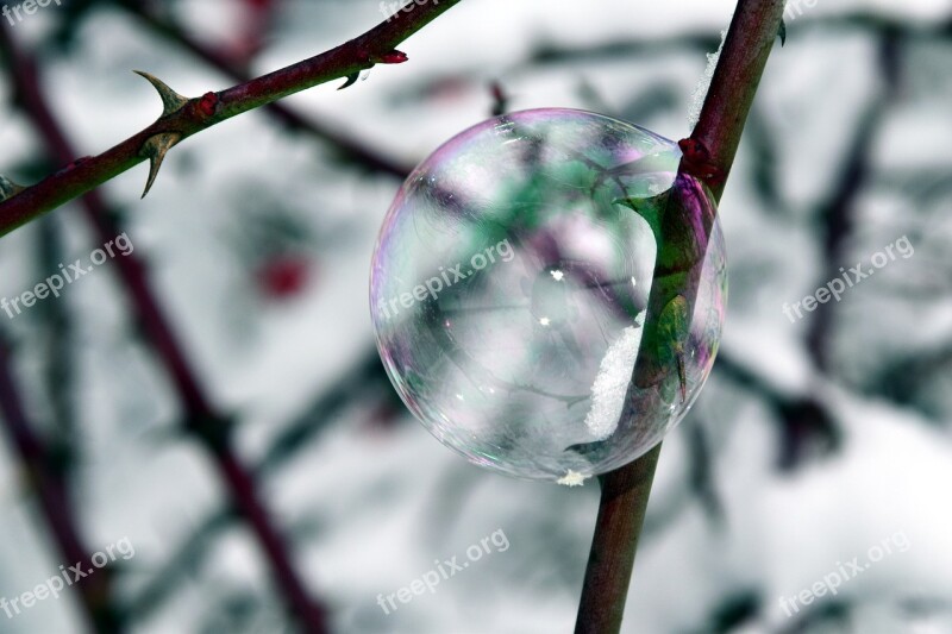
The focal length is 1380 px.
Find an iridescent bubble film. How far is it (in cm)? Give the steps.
Position in the image: (545, 295)
Endpoints: (542, 110), (549, 477)
Apparent span = √((549 - 542)² + (477 - 110)²) = 367 px
Physical span ≈ 5.2 cm
Depth = focal length · physical span / apparent span = 1380 · 5.2 / 367 = 19.6 cm
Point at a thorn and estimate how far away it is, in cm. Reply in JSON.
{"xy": [157, 154], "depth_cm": 17.2}
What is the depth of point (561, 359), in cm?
19.3
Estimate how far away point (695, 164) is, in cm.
18.7
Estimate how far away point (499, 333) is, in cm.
19.5
